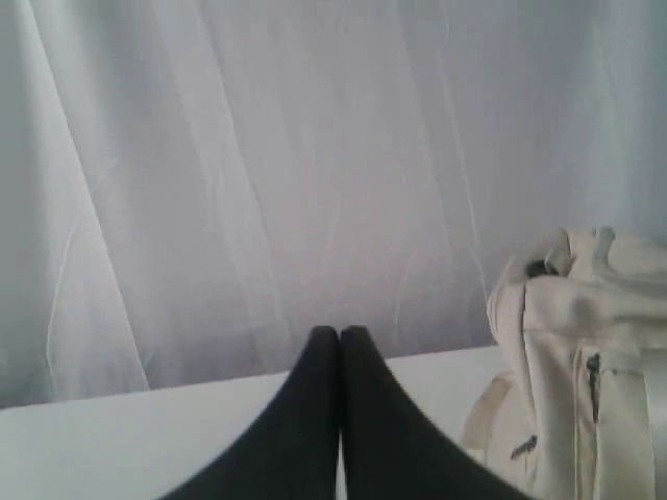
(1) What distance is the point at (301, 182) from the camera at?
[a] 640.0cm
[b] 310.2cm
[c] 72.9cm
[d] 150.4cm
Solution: c
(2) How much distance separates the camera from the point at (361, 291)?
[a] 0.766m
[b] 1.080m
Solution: a
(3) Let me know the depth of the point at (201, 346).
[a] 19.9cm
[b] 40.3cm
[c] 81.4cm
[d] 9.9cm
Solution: c
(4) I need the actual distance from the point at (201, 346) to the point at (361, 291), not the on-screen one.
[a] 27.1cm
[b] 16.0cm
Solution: a
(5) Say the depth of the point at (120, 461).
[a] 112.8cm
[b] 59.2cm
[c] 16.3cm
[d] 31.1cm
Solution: b
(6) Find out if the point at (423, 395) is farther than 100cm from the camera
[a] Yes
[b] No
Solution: b
